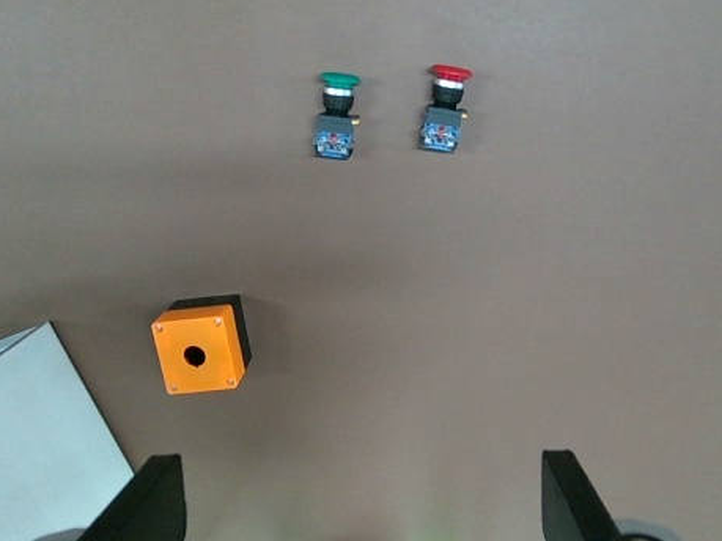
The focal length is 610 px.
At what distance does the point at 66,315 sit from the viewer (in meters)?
0.68

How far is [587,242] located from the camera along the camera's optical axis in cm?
61.1

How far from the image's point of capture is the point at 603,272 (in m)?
0.62

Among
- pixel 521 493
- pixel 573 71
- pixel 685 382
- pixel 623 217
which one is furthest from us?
pixel 521 493

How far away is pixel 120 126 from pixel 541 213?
430mm

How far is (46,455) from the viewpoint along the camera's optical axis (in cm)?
60.4

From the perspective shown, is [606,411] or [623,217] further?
[606,411]

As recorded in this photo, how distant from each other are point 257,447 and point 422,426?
0.627 feet

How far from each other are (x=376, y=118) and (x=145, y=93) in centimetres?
22.7

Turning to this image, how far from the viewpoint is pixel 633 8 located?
53.7 centimetres

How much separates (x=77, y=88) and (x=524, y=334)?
1.695 feet

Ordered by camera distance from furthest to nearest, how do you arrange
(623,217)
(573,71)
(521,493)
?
1. (521,493)
2. (623,217)
3. (573,71)

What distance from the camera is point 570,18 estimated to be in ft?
1.79

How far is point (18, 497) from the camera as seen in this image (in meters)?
0.56

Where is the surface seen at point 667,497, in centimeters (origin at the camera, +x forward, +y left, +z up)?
(69.8, -36.0, -26.7)

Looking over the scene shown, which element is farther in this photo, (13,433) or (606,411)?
(606,411)

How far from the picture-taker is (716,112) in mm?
560

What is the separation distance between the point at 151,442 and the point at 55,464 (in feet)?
0.40

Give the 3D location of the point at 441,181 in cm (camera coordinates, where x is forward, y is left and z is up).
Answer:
(60.4, -8.1, 8.9)

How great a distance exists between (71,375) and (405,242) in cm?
39.0

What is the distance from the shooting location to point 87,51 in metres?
0.59

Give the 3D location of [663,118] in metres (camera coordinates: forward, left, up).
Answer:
(0.566, -0.295, 0.148)

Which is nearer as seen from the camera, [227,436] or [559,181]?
[559,181]
